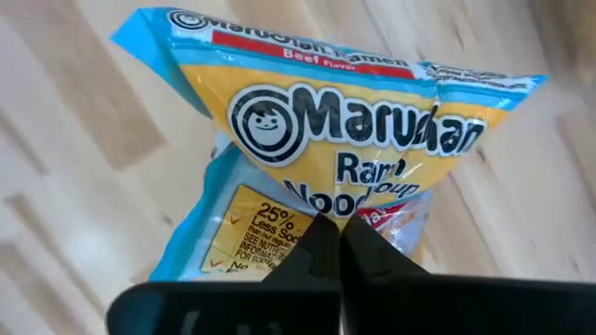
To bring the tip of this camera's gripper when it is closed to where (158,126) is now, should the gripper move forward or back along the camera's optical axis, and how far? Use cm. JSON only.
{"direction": "forward", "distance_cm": 9.9}

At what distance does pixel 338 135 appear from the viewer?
0.090 m

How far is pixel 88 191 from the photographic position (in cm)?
22.0

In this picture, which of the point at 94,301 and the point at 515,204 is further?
the point at 94,301

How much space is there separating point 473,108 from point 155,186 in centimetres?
20.4

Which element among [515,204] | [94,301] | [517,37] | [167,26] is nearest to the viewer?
[167,26]

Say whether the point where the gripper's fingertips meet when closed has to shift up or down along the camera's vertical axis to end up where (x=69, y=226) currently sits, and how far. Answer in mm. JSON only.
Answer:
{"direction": "down", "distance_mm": 24}

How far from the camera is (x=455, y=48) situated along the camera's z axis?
19.2 cm

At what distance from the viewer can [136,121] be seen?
0.208 metres

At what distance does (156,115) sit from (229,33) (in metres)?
0.141

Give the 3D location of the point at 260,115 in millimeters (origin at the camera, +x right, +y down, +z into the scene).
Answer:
(-12, -16, 87)

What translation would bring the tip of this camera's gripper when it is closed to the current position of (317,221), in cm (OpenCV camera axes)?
(-0.6, -0.3, -1.7)

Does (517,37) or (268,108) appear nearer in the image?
(268,108)

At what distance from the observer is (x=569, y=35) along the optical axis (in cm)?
18.8

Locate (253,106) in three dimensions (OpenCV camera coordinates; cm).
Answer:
(-1.4, -1.9, 8.7)

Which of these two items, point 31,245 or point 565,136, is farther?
point 31,245

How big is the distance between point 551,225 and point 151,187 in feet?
0.951

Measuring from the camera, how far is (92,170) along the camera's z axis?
0.216 metres

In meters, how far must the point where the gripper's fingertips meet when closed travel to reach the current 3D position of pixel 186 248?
0.055

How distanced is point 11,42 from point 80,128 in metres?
0.067

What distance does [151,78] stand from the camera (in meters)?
0.201

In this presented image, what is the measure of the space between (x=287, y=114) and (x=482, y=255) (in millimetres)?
206

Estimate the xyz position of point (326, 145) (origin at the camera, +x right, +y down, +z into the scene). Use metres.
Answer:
(0.007, -0.007, 0.090)

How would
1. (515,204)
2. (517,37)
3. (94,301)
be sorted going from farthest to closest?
(94,301) → (515,204) → (517,37)

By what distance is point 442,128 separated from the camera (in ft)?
0.337

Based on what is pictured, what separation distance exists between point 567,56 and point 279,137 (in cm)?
21.3

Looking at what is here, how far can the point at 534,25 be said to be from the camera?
0.616 feet
